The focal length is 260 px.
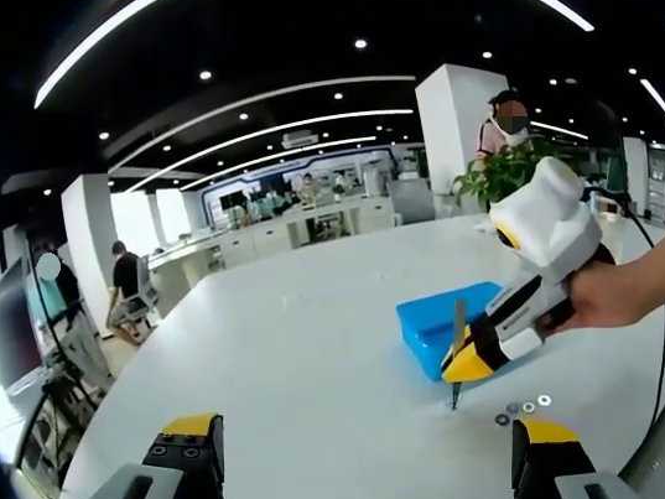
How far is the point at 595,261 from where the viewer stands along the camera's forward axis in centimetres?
11.9

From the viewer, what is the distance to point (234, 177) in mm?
5421

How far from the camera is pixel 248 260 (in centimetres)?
267.6

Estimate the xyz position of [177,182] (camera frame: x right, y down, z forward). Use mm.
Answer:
(-3617, -1678, 5200)

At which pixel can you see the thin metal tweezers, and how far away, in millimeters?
(460,323), 207 millimeters

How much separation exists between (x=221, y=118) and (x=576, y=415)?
14.949 ft

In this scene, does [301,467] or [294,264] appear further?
[294,264]

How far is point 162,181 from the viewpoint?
4.790 metres

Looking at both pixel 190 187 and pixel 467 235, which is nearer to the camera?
pixel 467 235

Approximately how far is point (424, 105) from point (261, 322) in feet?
12.183

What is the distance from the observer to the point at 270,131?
4537 mm

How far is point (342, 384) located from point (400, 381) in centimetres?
7.5

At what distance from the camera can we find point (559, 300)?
0.420 feet

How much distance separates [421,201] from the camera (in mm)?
2675

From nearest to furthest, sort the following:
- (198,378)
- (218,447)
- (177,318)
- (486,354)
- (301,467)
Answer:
(218,447) → (486,354) → (301,467) → (198,378) → (177,318)

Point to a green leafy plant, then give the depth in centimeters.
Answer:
(510,171), 55.6 centimeters

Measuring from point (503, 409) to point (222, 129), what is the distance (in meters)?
4.870

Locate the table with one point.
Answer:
(307,381)

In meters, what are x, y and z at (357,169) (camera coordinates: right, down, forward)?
(0.474, -1.696, 5.288)

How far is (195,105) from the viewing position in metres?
2.773
